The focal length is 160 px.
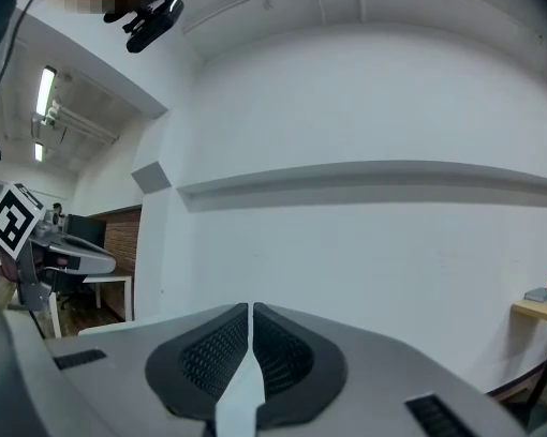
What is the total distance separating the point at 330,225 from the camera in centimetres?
82.7

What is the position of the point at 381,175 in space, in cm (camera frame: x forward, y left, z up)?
(78.0, -56.8, 23.1)

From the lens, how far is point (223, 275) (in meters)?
0.96

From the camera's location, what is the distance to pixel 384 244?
2.378 feet

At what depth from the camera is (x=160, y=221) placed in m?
1.00

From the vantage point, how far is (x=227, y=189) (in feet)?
3.48

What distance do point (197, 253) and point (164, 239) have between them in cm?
25.4

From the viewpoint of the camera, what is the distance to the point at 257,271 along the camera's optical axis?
2.950 ft

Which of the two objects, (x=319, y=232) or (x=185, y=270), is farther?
(x=185, y=270)

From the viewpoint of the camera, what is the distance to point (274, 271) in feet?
2.86

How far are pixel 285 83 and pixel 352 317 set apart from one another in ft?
4.89

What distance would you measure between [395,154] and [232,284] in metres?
1.14

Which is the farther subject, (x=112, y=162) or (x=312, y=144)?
(x=112, y=162)

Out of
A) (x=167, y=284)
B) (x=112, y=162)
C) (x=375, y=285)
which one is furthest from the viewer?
(x=112, y=162)

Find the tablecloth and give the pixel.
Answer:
(238, 412)

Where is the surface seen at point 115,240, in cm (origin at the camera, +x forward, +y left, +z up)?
(178.5, 239.4, -30.4)

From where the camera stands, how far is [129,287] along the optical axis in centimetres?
125.0

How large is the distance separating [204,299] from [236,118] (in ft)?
4.22
